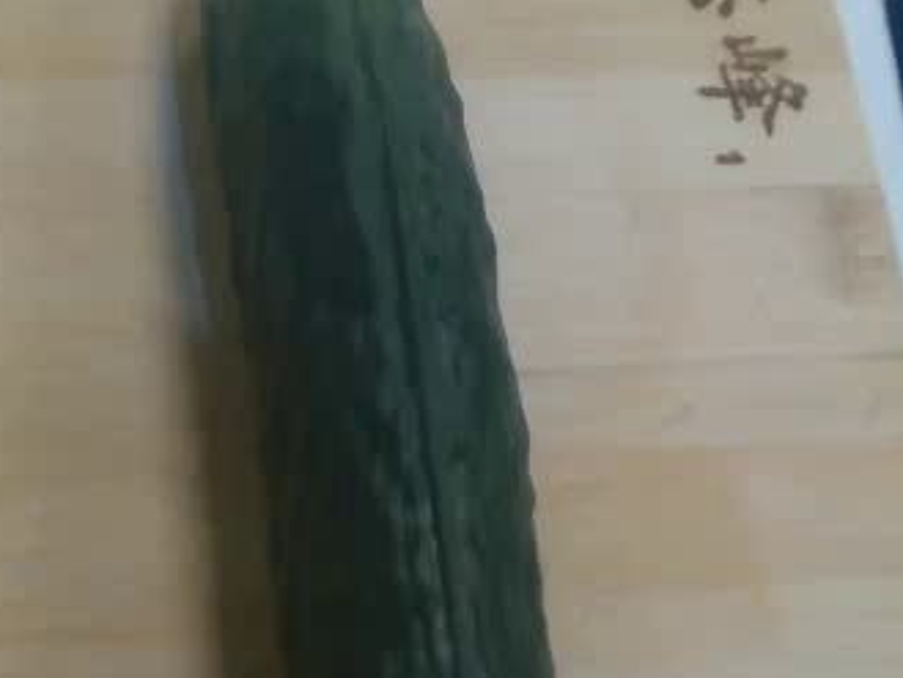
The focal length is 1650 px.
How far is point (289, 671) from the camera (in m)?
0.234
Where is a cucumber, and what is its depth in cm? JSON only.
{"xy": [404, 566], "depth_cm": 22.2}
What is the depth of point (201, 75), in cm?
27.9
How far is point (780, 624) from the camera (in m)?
0.265
